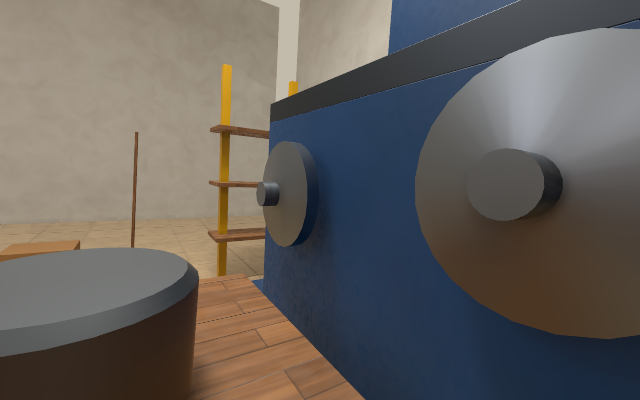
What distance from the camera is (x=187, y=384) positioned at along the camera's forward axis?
513 millimetres

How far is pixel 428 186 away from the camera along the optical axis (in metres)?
0.593

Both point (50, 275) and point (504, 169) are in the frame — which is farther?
point (50, 275)

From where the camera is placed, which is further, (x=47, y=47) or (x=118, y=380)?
(x=47, y=47)

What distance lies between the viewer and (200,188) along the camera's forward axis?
648.9 centimetres

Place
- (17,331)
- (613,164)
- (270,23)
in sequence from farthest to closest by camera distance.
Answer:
(270,23)
(613,164)
(17,331)

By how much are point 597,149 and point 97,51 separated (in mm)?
7118

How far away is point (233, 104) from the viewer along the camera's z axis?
666.6 cm

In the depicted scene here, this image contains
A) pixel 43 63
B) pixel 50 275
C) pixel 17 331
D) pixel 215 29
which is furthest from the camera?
pixel 215 29

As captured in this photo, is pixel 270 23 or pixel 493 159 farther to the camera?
pixel 270 23

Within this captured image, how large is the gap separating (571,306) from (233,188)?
693.8 centimetres

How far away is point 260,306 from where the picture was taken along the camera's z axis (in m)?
0.886

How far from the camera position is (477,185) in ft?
1.395

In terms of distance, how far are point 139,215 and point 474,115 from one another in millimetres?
6733

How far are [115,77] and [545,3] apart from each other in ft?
22.383

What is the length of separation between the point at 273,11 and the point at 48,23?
4.323m

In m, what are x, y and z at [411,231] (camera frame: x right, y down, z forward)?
(0.242, 0.083, 0.762)

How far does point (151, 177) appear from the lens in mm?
5952

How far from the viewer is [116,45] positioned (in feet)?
17.727

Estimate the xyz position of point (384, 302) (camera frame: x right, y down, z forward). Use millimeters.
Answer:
(190, 301, 846)

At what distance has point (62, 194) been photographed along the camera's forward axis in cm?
523.2

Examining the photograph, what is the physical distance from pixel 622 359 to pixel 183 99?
7.001 metres

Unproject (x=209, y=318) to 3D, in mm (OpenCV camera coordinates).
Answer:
(-307, 329, 799)
